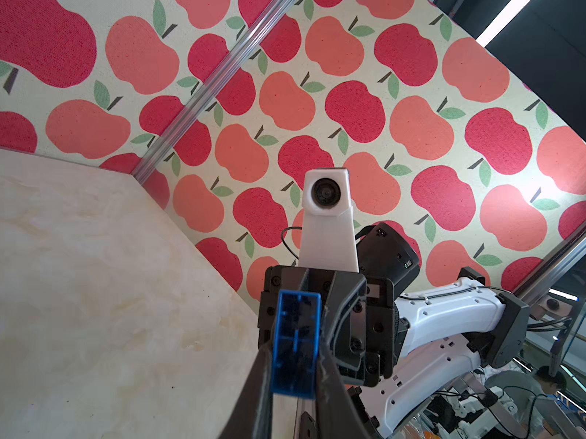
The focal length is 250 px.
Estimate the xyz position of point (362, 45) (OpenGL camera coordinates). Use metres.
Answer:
(0.203, 0.475, -0.705)

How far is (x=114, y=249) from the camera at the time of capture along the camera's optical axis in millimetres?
459

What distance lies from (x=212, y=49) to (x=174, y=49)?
11.8 cm

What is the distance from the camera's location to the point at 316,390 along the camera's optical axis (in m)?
0.08

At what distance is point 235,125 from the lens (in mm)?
759

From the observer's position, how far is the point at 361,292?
159 mm

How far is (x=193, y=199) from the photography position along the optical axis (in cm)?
78.1

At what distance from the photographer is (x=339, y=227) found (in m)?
0.16

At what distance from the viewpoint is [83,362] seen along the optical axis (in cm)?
29.2

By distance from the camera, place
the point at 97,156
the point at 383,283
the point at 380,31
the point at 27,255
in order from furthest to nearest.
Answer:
the point at 380,31
the point at 97,156
the point at 27,255
the point at 383,283

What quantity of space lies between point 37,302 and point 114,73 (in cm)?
46.2

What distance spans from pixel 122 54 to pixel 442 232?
2.884 ft

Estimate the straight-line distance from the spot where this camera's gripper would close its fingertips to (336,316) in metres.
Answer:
0.04

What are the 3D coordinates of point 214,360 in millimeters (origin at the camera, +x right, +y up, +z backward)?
(-142, -240, -450)

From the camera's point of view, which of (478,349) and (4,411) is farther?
(478,349)

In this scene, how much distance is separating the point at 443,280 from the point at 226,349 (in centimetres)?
59.0

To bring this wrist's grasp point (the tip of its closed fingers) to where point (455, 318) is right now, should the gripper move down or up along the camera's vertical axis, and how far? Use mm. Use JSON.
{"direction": "down", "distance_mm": 71}

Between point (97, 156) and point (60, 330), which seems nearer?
point (60, 330)

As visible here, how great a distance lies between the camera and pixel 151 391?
327 millimetres

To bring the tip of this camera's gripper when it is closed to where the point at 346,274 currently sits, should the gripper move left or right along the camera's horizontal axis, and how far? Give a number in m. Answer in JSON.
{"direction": "right", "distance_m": 0.034}

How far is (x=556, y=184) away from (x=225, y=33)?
973mm

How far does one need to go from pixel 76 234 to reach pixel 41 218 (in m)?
0.05

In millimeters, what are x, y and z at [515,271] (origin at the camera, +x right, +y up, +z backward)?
(604, -132, -669)

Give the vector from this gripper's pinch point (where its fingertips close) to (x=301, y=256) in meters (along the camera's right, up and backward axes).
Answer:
(0.006, 0.024, -0.079)

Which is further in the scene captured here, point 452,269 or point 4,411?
point 452,269

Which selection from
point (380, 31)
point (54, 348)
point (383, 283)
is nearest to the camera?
point (383, 283)

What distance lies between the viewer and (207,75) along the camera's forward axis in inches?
28.90
